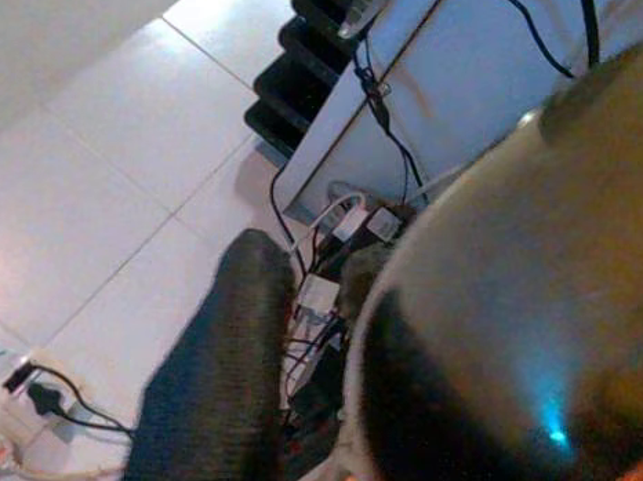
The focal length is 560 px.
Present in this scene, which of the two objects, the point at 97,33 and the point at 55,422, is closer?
the point at 55,422

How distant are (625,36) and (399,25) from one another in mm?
183

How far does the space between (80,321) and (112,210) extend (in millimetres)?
172

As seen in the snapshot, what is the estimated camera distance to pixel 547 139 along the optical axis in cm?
8.1

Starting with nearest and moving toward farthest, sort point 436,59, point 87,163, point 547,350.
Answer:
point 547,350
point 436,59
point 87,163

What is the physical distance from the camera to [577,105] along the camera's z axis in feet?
0.26

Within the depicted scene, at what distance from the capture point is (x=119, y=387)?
0.73 meters

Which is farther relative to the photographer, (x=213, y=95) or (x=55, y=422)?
(x=213, y=95)

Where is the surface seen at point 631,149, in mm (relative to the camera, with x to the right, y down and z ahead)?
(39, -12, 71)

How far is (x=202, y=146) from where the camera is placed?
884mm

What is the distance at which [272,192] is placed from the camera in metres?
0.85

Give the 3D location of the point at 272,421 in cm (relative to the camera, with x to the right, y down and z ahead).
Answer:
(-0.6, 2.2, 6.7)

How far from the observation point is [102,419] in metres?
0.71

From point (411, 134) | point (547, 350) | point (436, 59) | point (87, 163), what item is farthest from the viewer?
point (87, 163)

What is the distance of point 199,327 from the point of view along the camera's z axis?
0.253 feet

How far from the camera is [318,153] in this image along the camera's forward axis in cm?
73.0

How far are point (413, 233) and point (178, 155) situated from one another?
82.3 centimetres

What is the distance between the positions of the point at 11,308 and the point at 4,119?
29.4 centimetres

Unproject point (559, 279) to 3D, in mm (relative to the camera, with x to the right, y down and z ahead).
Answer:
(29, 5, 70)

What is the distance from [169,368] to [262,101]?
31.20 inches

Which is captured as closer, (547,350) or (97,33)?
(547,350)

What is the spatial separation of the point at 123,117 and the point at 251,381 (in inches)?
34.44

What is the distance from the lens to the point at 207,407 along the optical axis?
64 millimetres
